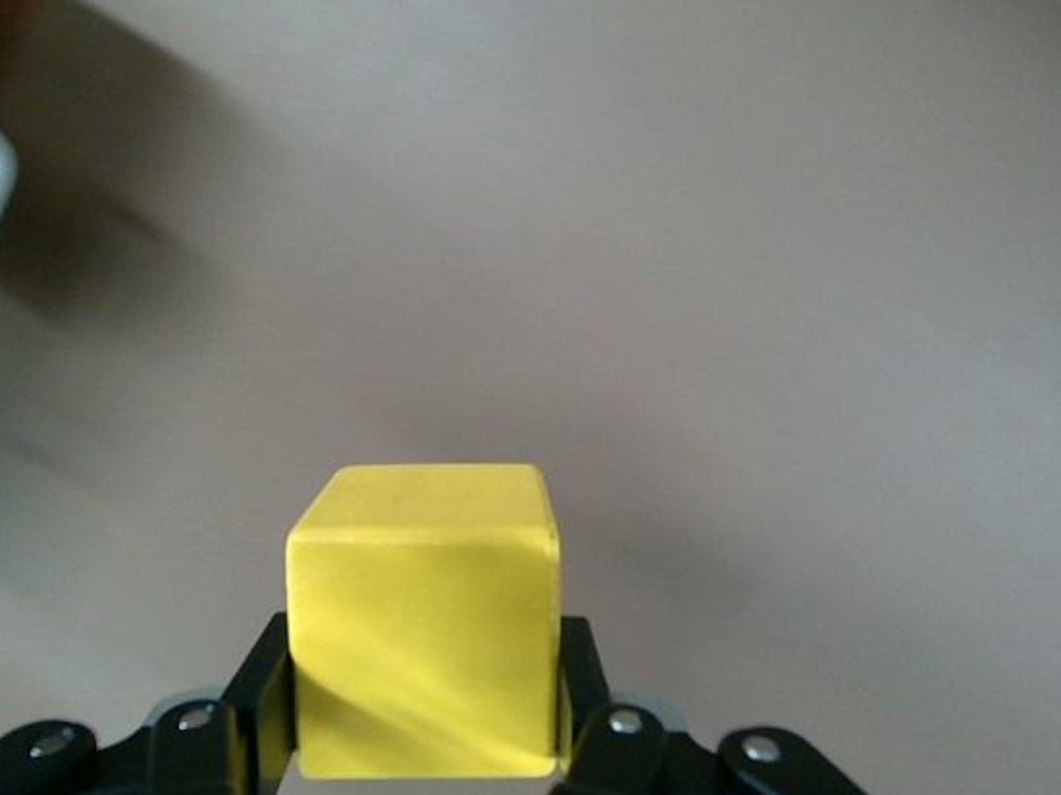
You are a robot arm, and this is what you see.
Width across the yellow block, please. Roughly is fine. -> A gripper closing on the yellow block needs an opening of about 2 inches.
